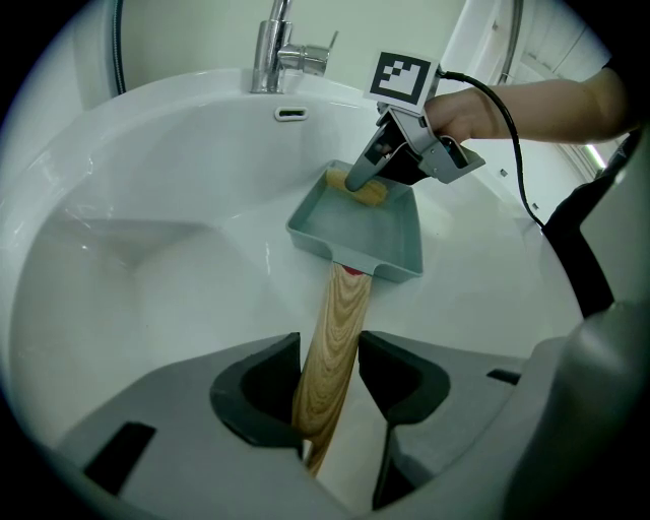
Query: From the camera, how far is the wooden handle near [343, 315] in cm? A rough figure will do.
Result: Approximately 10 centimeters.
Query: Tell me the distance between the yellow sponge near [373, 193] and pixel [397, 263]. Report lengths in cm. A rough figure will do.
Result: Around 11 centimeters.
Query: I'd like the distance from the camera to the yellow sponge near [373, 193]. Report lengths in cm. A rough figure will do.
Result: Roughly 22 centimeters from the viewpoint.
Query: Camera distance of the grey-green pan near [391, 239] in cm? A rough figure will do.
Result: The depth is 22 centimeters.
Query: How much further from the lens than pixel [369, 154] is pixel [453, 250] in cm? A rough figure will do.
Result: Depth difference is 8 centimeters.
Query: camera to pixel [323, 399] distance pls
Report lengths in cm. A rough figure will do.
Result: It's roughly 7 centimeters from the lens.
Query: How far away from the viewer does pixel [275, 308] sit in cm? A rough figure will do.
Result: It's about 14 centimeters away.
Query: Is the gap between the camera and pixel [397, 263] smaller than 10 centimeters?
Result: No
